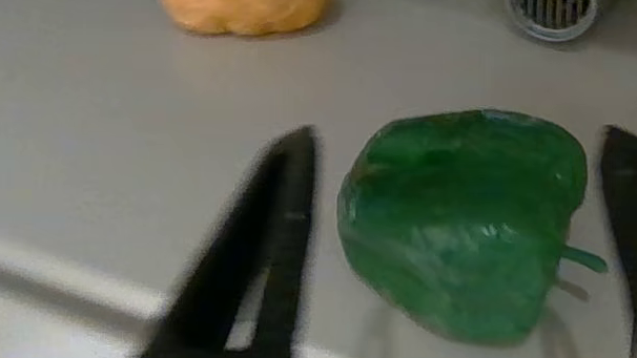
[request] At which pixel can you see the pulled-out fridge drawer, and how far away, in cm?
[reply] No pulled-out fridge drawer in view, so I can't say.
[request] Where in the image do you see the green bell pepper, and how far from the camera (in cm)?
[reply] (464, 222), 17.4 cm
